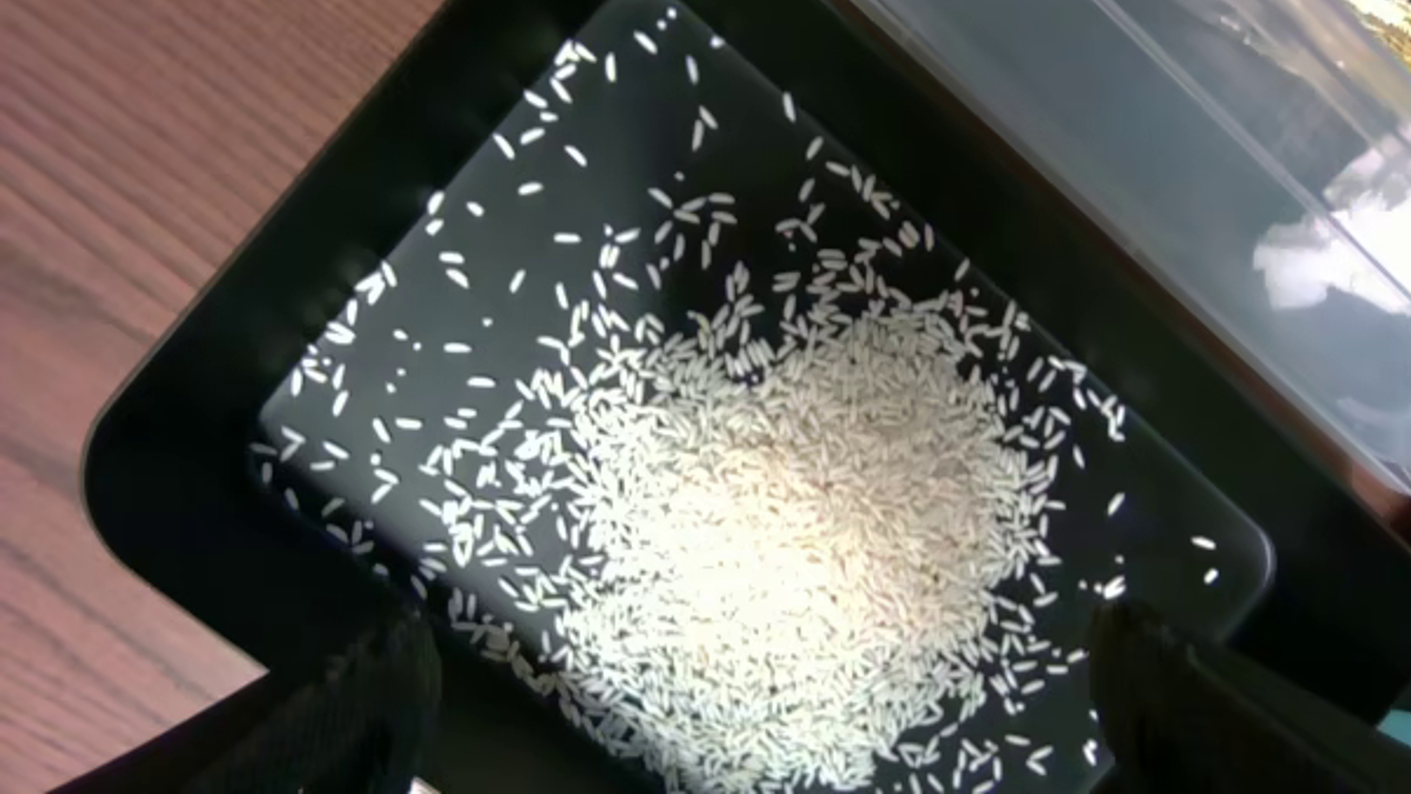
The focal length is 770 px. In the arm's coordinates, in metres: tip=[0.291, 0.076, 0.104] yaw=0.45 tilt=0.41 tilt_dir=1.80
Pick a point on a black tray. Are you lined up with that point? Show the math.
Black tray: pixel (238, 562)
Going straight down, the gripper lands at: (714, 474)
Offset right in the picture ≈ -0.116 m
Offset up in the picture ≈ -0.019 m
Picture right, in the arm's axes = (cos(yaw), sin(yaw)) = (cos(0.45), sin(0.45)) = (0.900, 0.435)
Picture up, in the arm's axes = (-sin(yaw), cos(yaw)) = (-0.435, 0.900)
Move = offset right × picture right + offset up × picture up = -0.116 × (0.900, 0.435) + (-0.019) × (-0.435, 0.900) = (-0.096, -0.068) m
Target = tip + move = (0.291, 0.076) + (-0.096, -0.068) = (0.195, 0.008) m
Length of the move = √((-0.096)² + (-0.068)²) = 0.118 m
Lined up (within 0.02 m)? 0.118 ≥ 0.02, so no
